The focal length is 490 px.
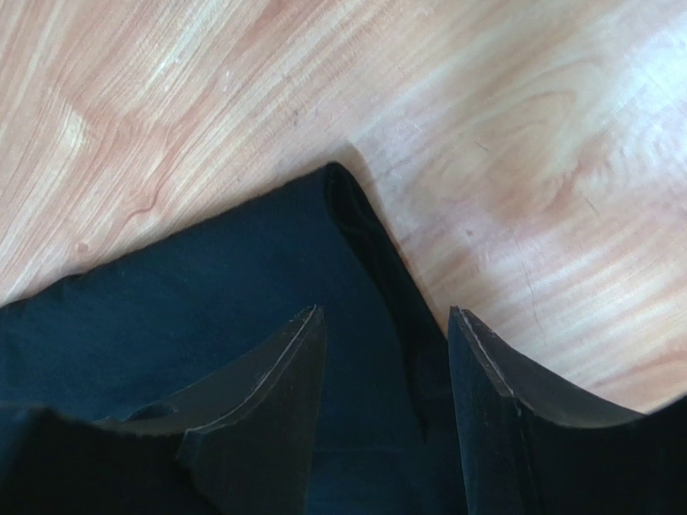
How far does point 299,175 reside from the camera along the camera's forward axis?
194mm

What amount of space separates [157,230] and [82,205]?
0.043m

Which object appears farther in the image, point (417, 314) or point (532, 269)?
point (417, 314)

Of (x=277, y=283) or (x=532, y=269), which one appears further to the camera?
(x=277, y=283)

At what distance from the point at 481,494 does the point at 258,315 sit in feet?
0.518

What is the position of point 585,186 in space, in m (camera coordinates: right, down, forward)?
(0.079, -0.023, 0.153)

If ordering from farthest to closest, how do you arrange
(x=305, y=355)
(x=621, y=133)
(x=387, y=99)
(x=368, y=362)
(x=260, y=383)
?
(x=368, y=362) > (x=387, y=99) > (x=621, y=133) > (x=305, y=355) > (x=260, y=383)

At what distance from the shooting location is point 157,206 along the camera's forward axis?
231mm

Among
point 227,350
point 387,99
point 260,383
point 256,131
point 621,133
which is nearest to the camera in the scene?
point 260,383

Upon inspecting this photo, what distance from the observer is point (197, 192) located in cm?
21.8

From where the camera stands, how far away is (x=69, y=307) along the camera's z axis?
28.2 cm

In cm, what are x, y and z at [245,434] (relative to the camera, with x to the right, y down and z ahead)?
(-1.3, 2.5, 6.9)

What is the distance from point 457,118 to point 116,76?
0.456 ft

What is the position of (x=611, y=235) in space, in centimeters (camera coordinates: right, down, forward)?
(9.0, -0.8, 15.7)

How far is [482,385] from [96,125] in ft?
0.673

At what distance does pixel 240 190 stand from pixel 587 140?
13.4 cm

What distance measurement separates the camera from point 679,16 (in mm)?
123

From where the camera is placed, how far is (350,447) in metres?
0.247

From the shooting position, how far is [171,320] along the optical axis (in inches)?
10.06

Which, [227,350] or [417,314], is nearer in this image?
[417,314]

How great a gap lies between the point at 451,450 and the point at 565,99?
16.3 cm

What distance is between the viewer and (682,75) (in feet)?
0.423

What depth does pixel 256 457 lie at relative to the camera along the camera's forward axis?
0.246 ft
